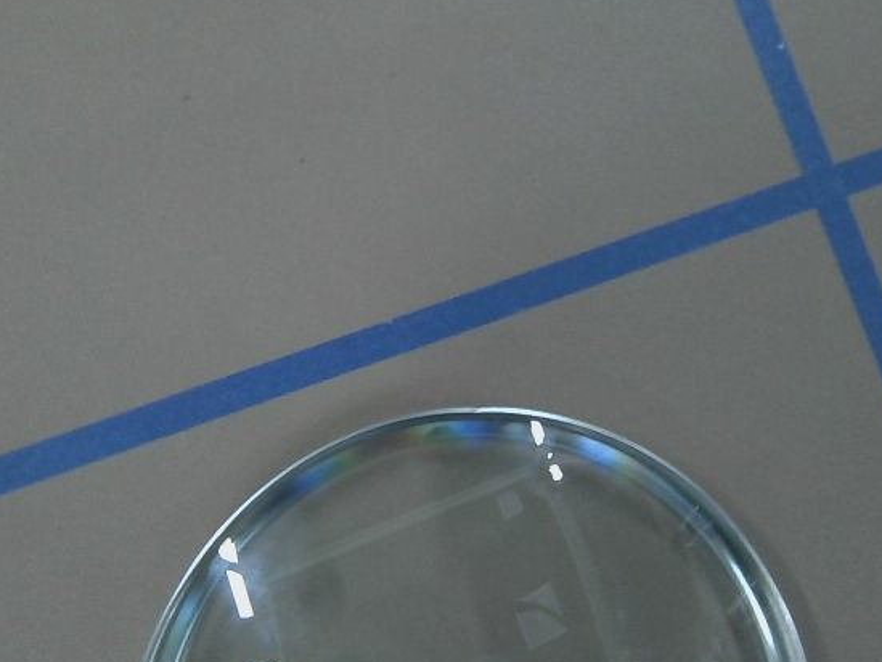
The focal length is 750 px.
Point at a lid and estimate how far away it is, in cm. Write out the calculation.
Position in the image: (452, 572)
Edges: (183, 578), (770, 578)
Size in the image = 770 - 183 = 587 px
Physical size ≈ 15.9 cm
Depth = focal length × physical size / size in the image = 750 × 15.9 / 587 = 20.3 cm
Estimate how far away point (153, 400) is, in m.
0.203
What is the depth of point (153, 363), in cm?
20.4
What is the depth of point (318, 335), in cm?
20.7
